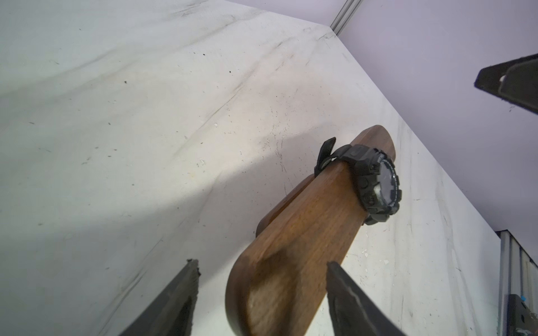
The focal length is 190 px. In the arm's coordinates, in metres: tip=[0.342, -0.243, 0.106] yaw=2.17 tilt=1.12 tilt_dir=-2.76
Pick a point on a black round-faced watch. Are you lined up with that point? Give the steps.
Black round-faced watch: pixel (376, 182)
Spot straight below the gripper: (264, 272)
Gap right in the image ≈ 0.090 m
Gap up in the image ≈ 0.062 m
Image right, in the arm's axes = (cos(yaw), sin(yaw)) = (cos(2.17), sin(2.17)) = (-0.564, 0.826)
Image up, in the arm's axes = (-sin(yaw), cos(yaw)) = (-0.826, -0.564)
Move = gap right × image right + gap up × image up = 0.090 × (-0.564, 0.826) + 0.062 × (-0.826, -0.564) = (-0.102, 0.039) m
Target = tip + move = (0.342, -0.243) + (-0.102, 0.039) = (0.240, -0.204) m
Distance to move = √((-0.102)² + 0.039²) = 0.109 m
Lined up (within 0.02 m)? 0.109 ≥ 0.02, so no
